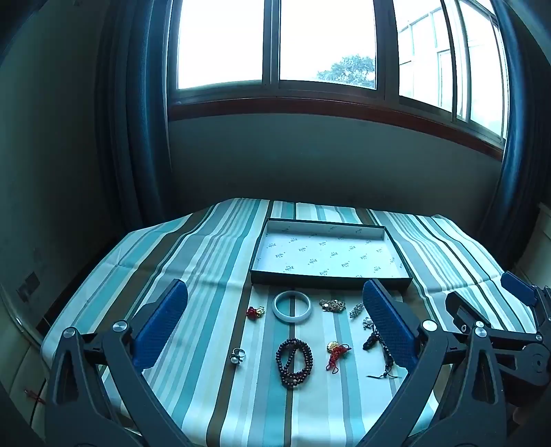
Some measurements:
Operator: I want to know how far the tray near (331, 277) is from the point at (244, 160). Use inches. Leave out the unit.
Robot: 29.2
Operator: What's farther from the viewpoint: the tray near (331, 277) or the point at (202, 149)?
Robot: point at (202, 149)
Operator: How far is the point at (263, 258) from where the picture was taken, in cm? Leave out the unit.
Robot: 47.4
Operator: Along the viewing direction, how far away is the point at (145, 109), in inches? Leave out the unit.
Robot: 25.8
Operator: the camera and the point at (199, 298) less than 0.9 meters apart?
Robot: yes
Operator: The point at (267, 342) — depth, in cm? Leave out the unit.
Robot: 29.0
